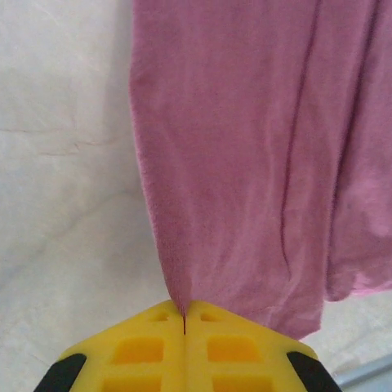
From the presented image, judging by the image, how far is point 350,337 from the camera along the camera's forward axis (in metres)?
0.203

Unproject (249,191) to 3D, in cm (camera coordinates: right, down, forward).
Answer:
(2.2, -0.2, 13.4)

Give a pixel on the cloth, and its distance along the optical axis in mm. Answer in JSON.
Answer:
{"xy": [252, 163], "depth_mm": 133}

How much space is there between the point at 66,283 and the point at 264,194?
0.282ft

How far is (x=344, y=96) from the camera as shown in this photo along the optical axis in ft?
0.467

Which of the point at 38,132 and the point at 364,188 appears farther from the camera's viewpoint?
the point at 364,188

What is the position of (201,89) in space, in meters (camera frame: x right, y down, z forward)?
(0.002, -0.039, 0.117)

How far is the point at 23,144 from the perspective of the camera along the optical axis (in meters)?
0.096

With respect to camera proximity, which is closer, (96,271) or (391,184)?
(96,271)

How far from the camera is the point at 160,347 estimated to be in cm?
6.9

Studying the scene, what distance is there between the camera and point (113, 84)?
104 mm

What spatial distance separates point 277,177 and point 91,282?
87 mm

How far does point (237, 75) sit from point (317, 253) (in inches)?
3.55

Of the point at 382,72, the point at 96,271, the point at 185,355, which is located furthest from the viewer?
the point at 382,72

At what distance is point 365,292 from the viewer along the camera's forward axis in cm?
17.9

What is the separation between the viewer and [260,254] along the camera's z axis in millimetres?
144

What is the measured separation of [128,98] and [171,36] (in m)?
0.025

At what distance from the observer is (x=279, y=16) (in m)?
0.123
